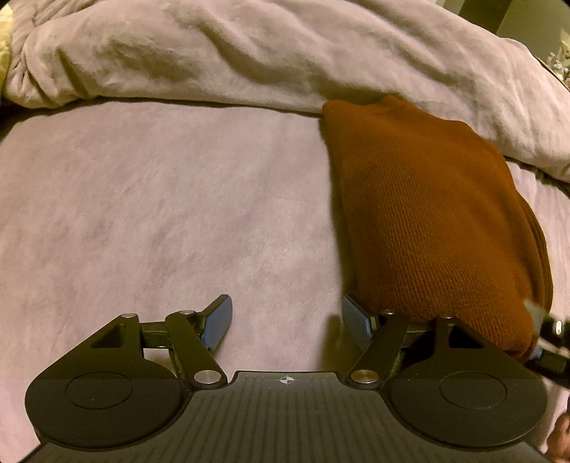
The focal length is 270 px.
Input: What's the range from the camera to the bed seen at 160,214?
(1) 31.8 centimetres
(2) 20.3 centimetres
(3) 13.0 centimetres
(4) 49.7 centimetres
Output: (2) 20.3 centimetres
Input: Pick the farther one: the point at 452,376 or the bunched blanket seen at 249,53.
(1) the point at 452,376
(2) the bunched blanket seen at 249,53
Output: (2) the bunched blanket seen at 249,53
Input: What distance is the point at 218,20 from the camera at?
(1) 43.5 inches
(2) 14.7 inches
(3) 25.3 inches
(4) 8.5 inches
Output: (4) 8.5 inches
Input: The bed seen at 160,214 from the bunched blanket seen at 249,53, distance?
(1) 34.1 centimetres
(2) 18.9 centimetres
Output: (2) 18.9 centimetres
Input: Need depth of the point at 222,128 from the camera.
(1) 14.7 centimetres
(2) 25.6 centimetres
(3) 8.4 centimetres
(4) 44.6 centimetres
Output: (2) 25.6 centimetres
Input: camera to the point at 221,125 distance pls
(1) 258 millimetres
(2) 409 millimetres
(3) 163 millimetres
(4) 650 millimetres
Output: (1) 258 millimetres
